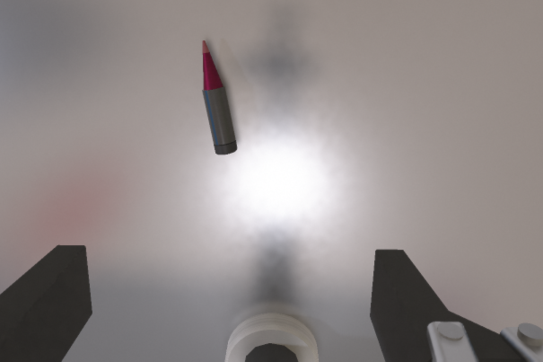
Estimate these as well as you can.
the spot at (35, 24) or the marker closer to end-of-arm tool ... marker
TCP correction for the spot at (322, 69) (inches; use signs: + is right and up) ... 2.0, 1.4
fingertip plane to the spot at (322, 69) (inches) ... 10.1
